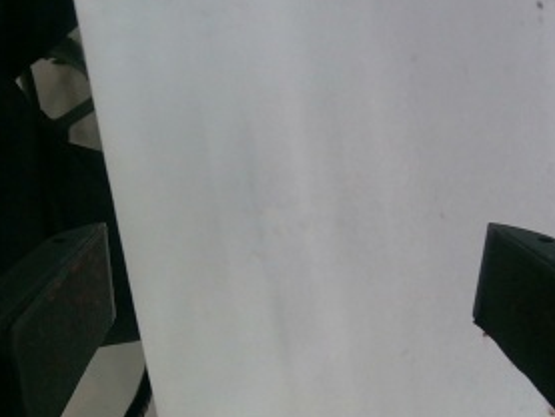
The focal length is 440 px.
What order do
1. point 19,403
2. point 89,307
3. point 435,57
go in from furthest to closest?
point 435,57 → point 89,307 → point 19,403

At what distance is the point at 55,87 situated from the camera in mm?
827

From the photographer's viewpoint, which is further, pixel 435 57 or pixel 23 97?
pixel 23 97

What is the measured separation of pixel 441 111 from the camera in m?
0.183

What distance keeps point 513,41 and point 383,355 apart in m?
0.141

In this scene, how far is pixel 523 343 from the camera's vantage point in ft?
0.283

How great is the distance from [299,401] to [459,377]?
7.3 cm

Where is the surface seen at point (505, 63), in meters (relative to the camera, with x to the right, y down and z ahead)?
(0.091, -0.058, 0.179)

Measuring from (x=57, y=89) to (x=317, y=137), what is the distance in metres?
0.806

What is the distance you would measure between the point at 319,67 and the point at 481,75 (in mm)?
65

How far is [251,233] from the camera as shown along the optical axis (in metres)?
0.194

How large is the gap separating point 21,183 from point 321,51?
0.807ft

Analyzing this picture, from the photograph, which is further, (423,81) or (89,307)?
(423,81)

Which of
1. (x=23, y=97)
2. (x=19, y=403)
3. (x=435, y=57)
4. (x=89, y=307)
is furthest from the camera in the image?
(x=23, y=97)

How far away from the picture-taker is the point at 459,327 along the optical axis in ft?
0.634

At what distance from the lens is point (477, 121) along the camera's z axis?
7.19 inches

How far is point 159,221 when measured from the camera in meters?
0.196

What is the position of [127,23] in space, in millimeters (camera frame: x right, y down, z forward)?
(-65, -80, 187)

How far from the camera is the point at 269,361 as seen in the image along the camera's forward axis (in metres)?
0.201

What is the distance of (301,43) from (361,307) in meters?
0.117

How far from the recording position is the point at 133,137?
0.192 m

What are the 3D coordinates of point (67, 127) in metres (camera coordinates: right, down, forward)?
(-0.365, -0.141, 0.737)

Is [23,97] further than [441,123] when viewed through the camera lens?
Yes
